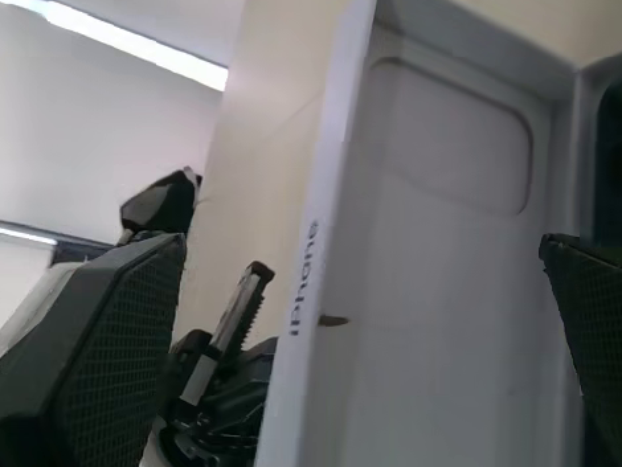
Need depth of the surface at <244, 336> from the camera.
A: 39 cm
B: 23 cm
B
Which would the camera see as farther away: the surface at <162, 353> or the surface at <573, 114>?
A: the surface at <573, 114>
B: the surface at <162, 353>
A
Depth reading at the surface at <548, 257>?
A: 10 cm
B: 22 cm
A
please estimate depth for the surface at <606, 160>
A: 4 cm
B: 28 cm
C: 8 cm
D: 15 cm
D
I want to know how far the surface at <428, 89> is from the camera.
A: 15 cm
B: 25 cm
A
How far from the camera would you say the surface at <440, 3> is?
A: 12 cm
B: 6 cm
C: 24 cm
A
